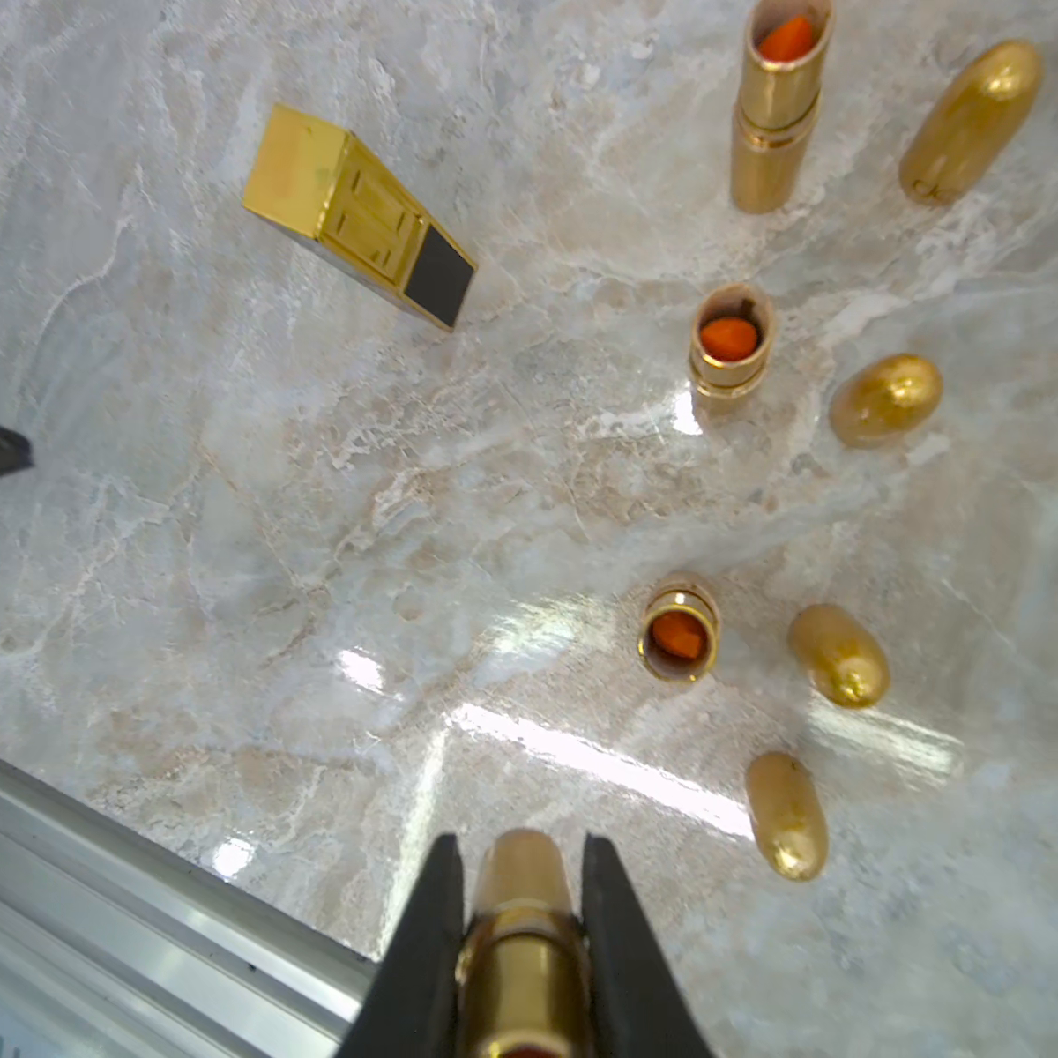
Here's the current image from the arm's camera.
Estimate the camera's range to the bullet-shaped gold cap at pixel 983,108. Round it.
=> I'd say 13 cm.
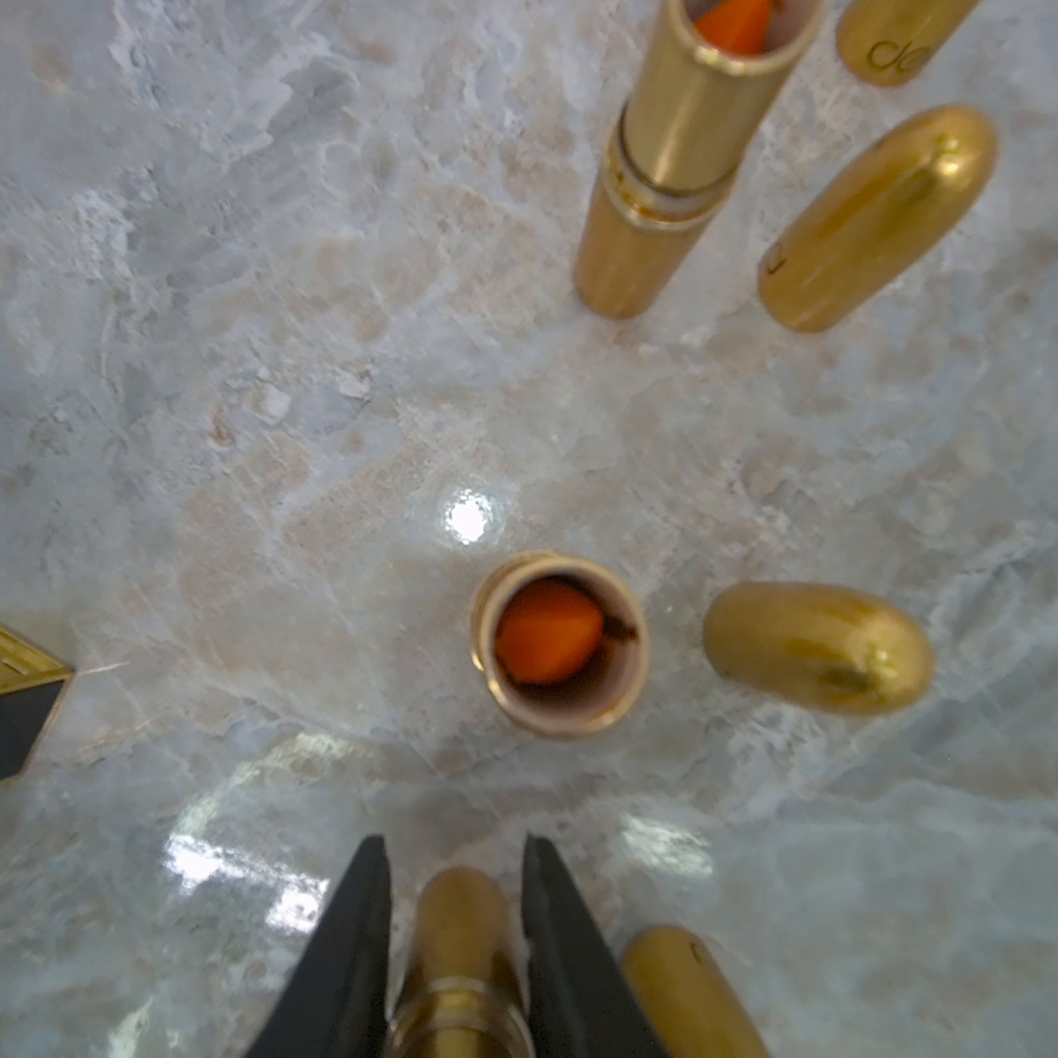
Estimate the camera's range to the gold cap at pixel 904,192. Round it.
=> I'd say 9 cm.
